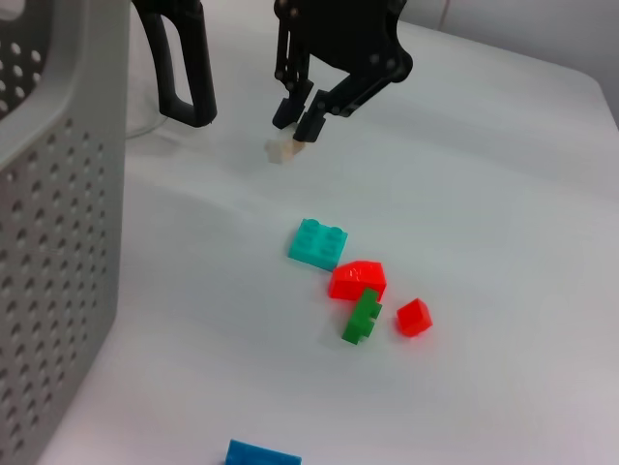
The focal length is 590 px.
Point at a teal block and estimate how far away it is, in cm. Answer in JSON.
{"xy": [316, 246], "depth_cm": 36.1}
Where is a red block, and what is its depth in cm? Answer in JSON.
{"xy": [351, 278], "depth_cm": 33.8}
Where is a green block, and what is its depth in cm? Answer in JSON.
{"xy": [360, 326], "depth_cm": 31.4}
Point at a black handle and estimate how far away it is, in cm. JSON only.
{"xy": [198, 72], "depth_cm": 38.8}
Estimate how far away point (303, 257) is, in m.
0.359
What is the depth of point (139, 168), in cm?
40.2
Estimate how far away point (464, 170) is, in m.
0.483
